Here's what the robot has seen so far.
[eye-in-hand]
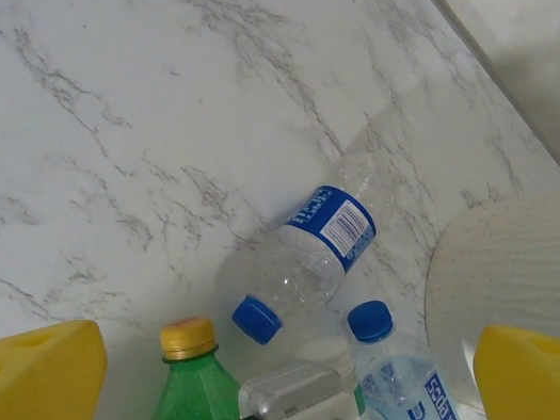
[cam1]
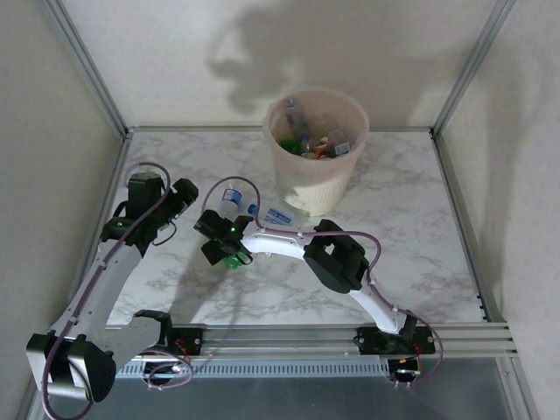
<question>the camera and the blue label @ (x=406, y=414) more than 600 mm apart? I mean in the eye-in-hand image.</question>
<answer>Nope.</answer>
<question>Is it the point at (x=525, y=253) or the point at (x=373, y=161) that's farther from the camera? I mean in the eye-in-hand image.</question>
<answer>The point at (x=373, y=161).</answer>
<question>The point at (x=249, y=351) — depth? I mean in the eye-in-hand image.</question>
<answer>Roughly 295 mm.</answer>
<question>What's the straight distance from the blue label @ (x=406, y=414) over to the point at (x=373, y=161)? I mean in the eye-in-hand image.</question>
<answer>Roughly 211 mm.</answer>
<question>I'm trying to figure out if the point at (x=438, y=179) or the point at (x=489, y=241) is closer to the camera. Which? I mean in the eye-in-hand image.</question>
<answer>The point at (x=489, y=241).</answer>
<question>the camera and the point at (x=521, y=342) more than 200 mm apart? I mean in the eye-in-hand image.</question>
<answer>Nope.</answer>
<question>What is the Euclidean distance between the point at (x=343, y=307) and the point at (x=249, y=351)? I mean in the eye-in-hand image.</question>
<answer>Roughly 91 mm.</answer>
